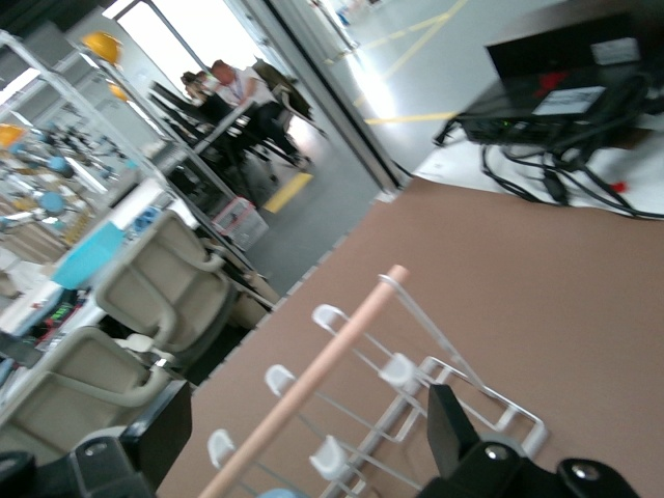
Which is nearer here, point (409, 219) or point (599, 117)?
point (599, 117)

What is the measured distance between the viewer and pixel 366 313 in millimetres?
290

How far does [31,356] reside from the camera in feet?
5.305

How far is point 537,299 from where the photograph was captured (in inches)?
16.18

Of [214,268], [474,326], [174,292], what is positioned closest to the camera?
[474,326]

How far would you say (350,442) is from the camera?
1.411ft

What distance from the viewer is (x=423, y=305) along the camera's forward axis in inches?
19.81

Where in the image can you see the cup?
[282,492]

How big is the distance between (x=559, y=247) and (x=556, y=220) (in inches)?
1.74

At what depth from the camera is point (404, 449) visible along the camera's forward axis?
0.388 m

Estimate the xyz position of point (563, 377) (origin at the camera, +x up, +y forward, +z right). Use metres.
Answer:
(-0.106, 0.343, 0.197)

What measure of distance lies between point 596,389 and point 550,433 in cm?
5.1

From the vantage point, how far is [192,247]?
1.571 m

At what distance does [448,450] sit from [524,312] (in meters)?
0.329

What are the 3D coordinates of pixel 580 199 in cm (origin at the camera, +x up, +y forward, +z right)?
(6.3, 46.6, 28.6)

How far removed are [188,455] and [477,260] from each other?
0.491 m

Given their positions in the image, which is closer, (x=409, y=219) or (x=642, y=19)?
(x=642, y=19)

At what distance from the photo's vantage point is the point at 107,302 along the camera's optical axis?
1330mm
